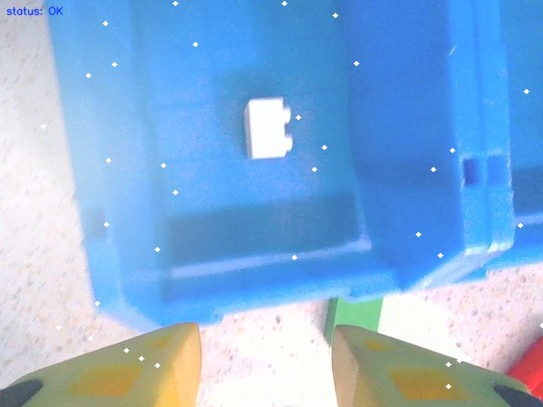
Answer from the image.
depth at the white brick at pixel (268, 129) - 21.2 cm
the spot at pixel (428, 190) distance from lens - 16.9 cm
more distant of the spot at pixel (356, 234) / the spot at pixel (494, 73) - the spot at pixel (356, 234)
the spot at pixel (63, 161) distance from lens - 23.1 cm
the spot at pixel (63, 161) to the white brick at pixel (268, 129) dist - 13.0 cm
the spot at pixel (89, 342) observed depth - 24.3 cm
